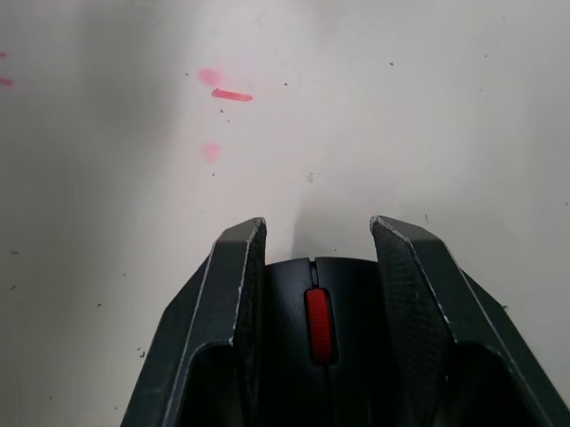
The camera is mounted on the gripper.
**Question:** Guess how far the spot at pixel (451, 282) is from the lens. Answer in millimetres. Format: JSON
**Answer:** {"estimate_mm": 65}

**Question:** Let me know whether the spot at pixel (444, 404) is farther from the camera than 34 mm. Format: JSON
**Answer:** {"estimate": true}

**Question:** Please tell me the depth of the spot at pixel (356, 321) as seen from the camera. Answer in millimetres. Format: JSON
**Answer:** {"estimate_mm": 89}

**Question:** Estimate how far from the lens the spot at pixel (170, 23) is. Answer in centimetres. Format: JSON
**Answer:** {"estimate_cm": 15.0}

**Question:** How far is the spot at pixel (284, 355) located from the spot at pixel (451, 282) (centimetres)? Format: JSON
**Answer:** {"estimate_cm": 4.1}

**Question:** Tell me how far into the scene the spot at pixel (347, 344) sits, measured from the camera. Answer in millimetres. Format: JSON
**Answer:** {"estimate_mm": 86}

